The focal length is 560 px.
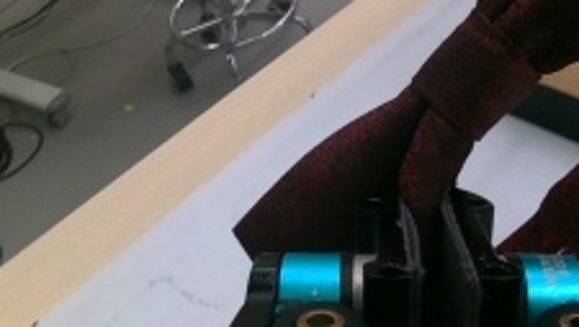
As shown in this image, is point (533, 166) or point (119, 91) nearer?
point (533, 166)

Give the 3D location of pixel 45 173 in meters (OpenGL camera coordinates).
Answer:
(-0.551, -0.027, -1.362)

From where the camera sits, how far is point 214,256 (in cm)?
29.2

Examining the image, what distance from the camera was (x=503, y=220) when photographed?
0.266m

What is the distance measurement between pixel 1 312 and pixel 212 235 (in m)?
0.127

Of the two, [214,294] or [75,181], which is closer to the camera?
[214,294]

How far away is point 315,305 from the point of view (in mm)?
74

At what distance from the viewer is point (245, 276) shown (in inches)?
10.99

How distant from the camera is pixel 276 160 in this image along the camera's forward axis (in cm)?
32.7

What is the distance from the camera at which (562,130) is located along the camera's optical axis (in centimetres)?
28.7

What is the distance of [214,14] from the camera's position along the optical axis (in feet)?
5.040

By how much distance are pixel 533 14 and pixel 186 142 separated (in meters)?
0.321

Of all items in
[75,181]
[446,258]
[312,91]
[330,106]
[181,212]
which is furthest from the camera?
[75,181]

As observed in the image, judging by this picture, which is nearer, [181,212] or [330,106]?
[181,212]

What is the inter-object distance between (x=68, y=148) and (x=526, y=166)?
4.246ft

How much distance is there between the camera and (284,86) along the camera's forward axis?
1.324ft

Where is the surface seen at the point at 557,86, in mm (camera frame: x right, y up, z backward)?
(152, 44, -305)

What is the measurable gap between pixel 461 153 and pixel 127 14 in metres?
1.789

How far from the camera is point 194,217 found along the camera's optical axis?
31.3cm

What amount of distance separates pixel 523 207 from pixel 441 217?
197 mm

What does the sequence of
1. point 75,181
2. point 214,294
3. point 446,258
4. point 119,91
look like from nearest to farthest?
point 446,258 → point 214,294 → point 75,181 → point 119,91

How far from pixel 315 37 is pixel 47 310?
26.0 cm

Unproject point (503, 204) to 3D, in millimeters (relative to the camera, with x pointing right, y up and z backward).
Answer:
(108, -21, -272)
